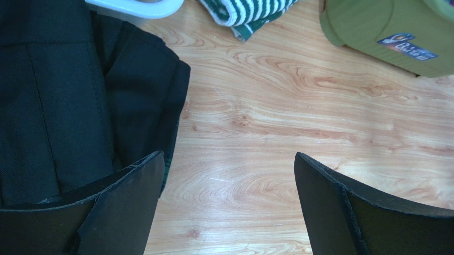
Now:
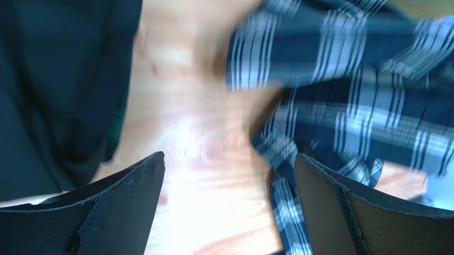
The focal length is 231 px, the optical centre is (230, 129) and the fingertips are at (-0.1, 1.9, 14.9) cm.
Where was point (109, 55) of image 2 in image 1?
[164, 123]
